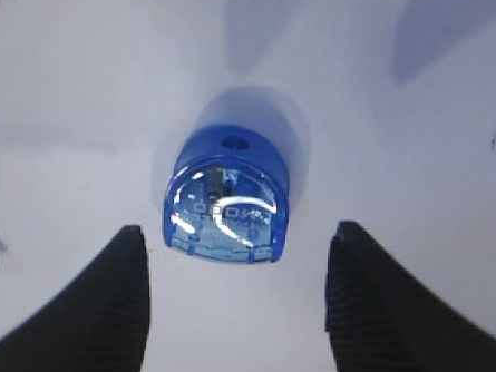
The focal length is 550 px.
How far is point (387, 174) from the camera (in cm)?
16.5
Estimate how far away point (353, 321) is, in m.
0.098
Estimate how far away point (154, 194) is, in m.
0.175
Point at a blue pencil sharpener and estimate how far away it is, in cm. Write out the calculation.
Position in the image: (226, 207)
Opposite edges: (222, 261), (231, 126)
Apparent size = √((231 - 222)² + (261 - 126)²) = 135 px
Real size ≈ 4.0 cm
Depth = focal length · real size / apparent size = 550 · 4.0 / 135 = 16.3 cm
